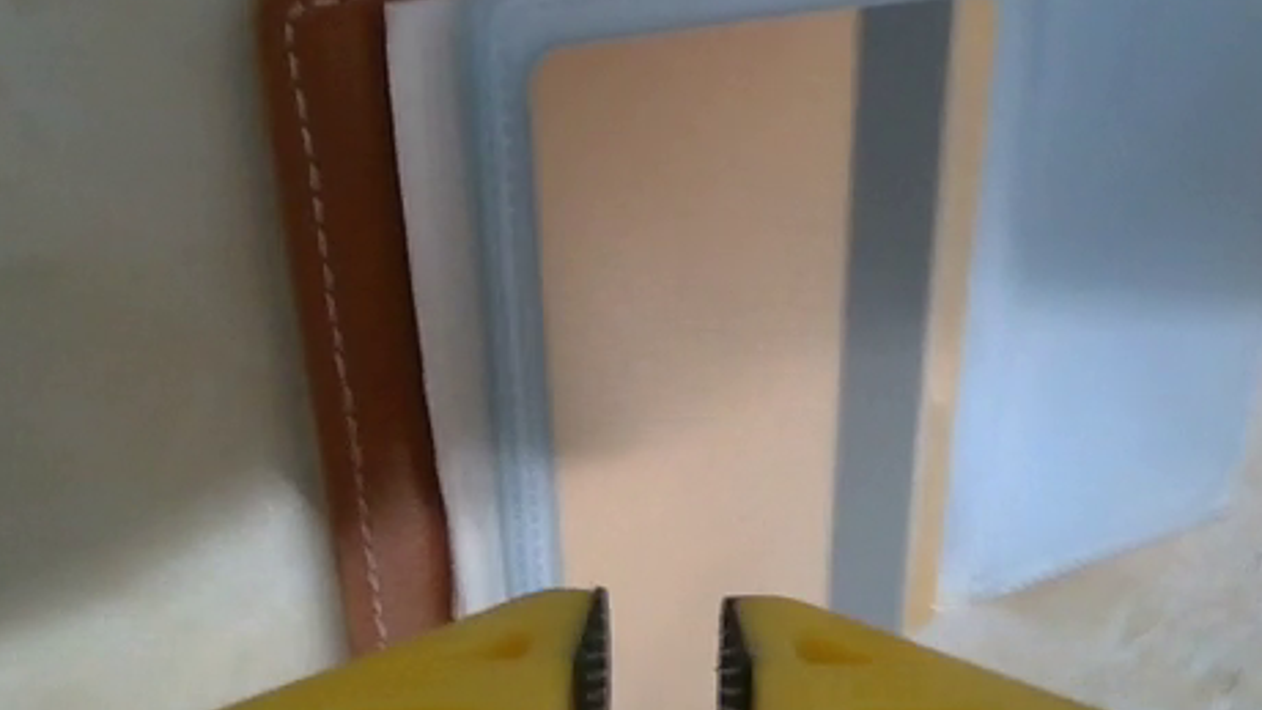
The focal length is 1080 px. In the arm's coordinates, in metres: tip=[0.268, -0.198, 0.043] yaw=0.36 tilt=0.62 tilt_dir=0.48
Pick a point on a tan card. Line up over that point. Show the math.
Tan card: at (689, 324)
Spot straight below the gripper: (549, 525)
Error right in the image: about 0.016 m
Error up in the image: about 0.020 m
Image right, in the arm's axes = (cos(yaw), sin(yaw)) = (cos(0.36), sin(0.36)) = (0.936, 0.352)
Image up, in the arm's axes = (-sin(yaw), cos(yaw)) = (-0.352, 0.936)
Move = error right * image right + error up * image up = 0.016 * (0.936, 0.352) + 0.020 * (-0.352, 0.936) = (0.008, 0.024) m
New position = tip + move = (0.268, -0.198) + (0.008, 0.024) = (0.276, -0.174) m
Distance to move = sqrt(0.008^2 + 0.024^2) = 0.025 m
Lined up already (within 0.02 m)? 0.025 >= 0.02, so no
